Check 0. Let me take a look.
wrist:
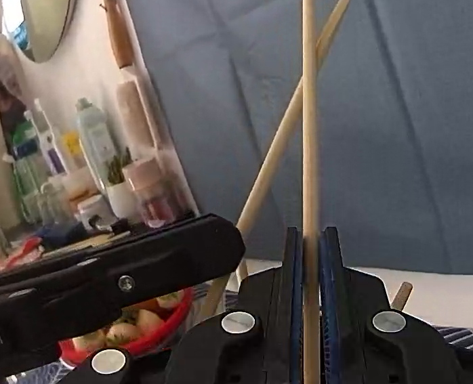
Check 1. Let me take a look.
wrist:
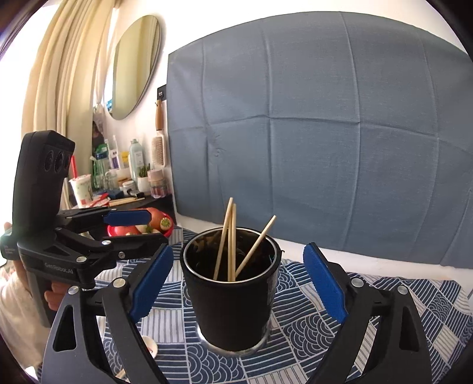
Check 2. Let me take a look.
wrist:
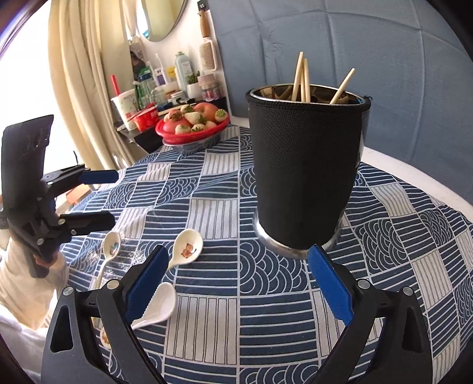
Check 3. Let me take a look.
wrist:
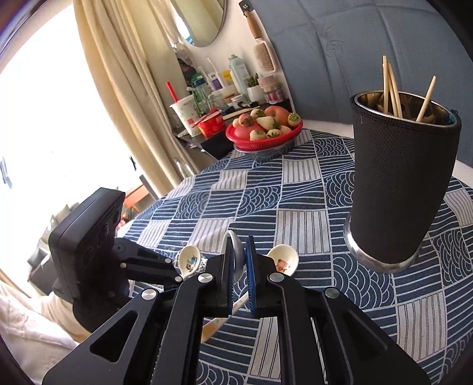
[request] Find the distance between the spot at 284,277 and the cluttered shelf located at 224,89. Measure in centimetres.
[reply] The spot at 284,277 and the cluttered shelf located at 224,89 are 82.5cm apart.
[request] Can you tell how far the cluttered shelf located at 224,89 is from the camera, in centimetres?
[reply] The estimated depth of the cluttered shelf located at 224,89 from the camera is 71.4cm.
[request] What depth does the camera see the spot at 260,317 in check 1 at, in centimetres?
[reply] The image puts the spot at 260,317 in check 1 at a depth of 16.9cm.
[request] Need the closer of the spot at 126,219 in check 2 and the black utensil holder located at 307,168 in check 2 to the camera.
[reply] Of the two, the spot at 126,219 in check 2 and the black utensil holder located at 307,168 in check 2, the one nearest the camera is the black utensil holder located at 307,168 in check 2.
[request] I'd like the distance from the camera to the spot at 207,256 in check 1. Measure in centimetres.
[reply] Relative to the camera, the spot at 207,256 in check 1 sits at a depth of 22.1cm.
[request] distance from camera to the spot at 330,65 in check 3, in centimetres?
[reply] The spot at 330,65 in check 3 sits 32.5cm from the camera.
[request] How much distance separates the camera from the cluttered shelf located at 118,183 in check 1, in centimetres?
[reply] The cluttered shelf located at 118,183 in check 1 lies at roughly 69.6cm from the camera.
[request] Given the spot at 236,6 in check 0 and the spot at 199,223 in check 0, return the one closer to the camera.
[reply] Between the spot at 236,6 in check 0 and the spot at 199,223 in check 0, the one that comes first in depth is the spot at 199,223 in check 0.
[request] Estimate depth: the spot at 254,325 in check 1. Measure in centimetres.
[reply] Seen from the camera, the spot at 254,325 in check 1 lies at a depth of 16.9cm.
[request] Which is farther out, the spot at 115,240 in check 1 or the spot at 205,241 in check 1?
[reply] Checking the spot at 115,240 in check 1 against the spot at 205,241 in check 1, the farther from the camera turns out to be the spot at 205,241 in check 1.
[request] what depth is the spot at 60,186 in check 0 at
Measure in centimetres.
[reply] The spot at 60,186 in check 0 has a depth from the camera of 83.6cm.
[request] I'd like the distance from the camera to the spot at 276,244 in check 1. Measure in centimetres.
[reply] The camera sees the spot at 276,244 in check 1 at a depth of 19.3cm.
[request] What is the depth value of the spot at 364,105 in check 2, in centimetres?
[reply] The depth at the spot at 364,105 in check 2 is 9.0cm.
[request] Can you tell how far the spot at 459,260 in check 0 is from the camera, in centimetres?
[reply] The camera is separated from the spot at 459,260 in check 0 by 35.8cm.
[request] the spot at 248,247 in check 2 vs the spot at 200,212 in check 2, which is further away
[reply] Depth comparison of the spot at 248,247 in check 2 and the spot at 200,212 in check 2: the farther is the spot at 200,212 in check 2.
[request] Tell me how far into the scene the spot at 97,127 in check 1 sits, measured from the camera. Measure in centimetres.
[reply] The spot at 97,127 in check 1 has a depth from the camera of 84.1cm.
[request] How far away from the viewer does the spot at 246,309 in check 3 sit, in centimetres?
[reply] The image puts the spot at 246,309 in check 3 at a depth of 17.4cm.
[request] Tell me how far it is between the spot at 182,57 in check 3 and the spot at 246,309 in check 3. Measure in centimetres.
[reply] The straight-line distance between the spot at 182,57 in check 3 and the spot at 246,309 in check 3 is 125.2cm.
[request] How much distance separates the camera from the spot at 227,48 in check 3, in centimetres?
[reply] Looking through the camera, the spot at 227,48 in check 3 is about 58.9cm away.
